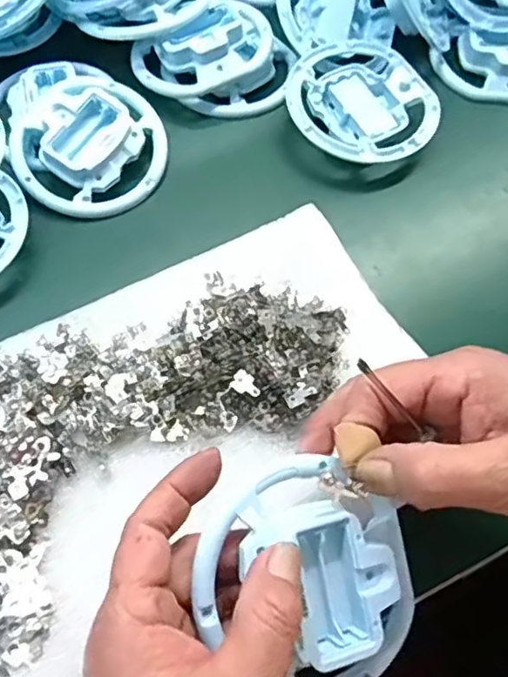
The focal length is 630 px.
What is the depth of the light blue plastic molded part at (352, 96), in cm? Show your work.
Edge pixels: (285, 103), (439, 103)
True span ~ 11.0 cm
Span in the image = 439 - 285 = 154 px
Distance from the camera = focal length * true span / span in the image = 630 * 11.0 / 154 = 45.0 cm
